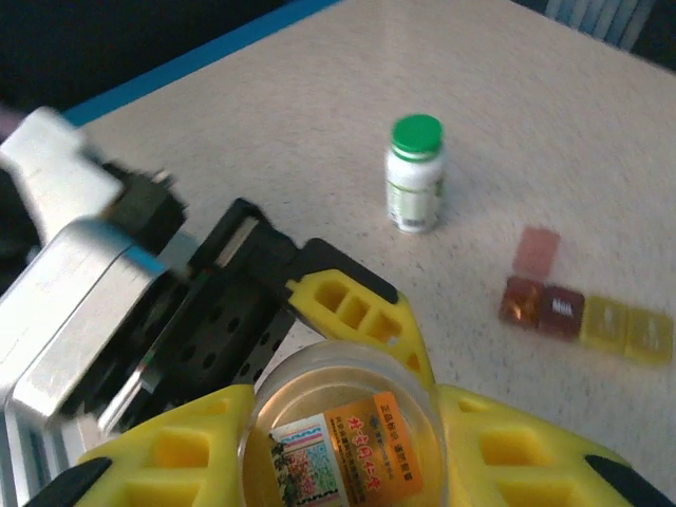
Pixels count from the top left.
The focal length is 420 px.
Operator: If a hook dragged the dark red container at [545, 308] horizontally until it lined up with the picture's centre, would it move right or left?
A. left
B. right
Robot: A
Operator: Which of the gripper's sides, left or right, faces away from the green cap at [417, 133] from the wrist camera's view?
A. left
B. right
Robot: A
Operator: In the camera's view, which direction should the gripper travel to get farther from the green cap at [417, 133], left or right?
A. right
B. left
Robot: B
